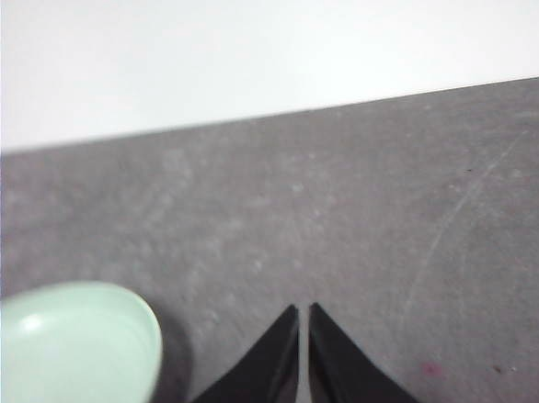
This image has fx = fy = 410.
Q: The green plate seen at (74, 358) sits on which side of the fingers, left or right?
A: To center on the green plate seen at (74, 358), the arm must translate left.
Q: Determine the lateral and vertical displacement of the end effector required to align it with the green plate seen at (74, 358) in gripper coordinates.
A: The sideways and vertical offset from the gripper's axis to the green plate seen at (74, 358) is 16.6 centimetres to the left and 13.2 centimetres down.
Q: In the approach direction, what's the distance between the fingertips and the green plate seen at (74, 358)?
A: The forward distance from the fingertips along the approach axis to the green plate seen at (74, 358) is 14.1 centimetres.
